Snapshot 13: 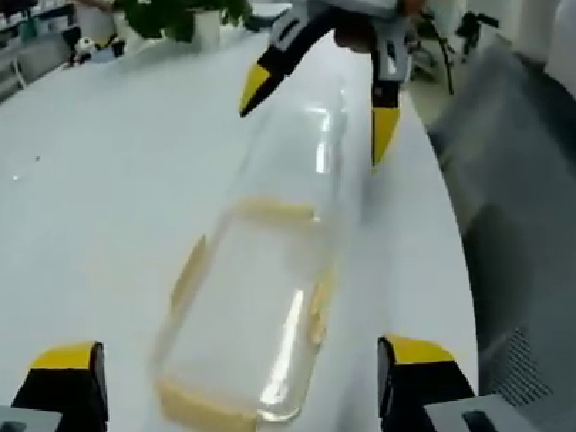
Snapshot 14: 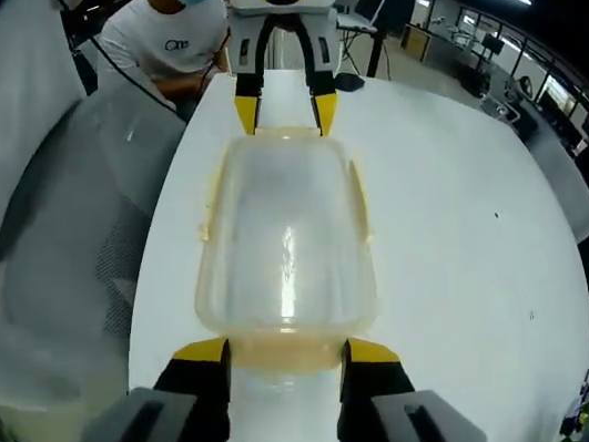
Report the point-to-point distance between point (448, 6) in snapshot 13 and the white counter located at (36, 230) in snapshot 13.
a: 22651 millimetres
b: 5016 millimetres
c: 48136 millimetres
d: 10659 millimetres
b
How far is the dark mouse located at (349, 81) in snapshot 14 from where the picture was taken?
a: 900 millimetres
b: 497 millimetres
b
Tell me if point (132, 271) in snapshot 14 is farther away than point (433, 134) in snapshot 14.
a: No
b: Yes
a
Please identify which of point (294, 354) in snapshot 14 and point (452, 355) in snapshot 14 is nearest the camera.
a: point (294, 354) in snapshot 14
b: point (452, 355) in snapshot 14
a
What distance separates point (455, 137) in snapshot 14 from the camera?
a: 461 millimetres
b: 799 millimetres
a
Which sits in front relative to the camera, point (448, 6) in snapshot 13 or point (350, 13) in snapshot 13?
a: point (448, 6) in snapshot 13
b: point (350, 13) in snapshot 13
b
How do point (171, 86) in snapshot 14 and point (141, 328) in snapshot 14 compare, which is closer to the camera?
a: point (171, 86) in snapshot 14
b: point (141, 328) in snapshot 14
b
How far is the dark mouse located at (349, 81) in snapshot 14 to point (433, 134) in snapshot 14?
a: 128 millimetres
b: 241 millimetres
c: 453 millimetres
b
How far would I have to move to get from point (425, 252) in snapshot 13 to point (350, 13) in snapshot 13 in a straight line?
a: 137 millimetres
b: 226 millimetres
b
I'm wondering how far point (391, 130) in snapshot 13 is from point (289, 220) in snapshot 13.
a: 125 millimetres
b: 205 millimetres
a
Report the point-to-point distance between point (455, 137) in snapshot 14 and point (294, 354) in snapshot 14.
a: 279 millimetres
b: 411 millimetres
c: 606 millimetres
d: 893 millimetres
c
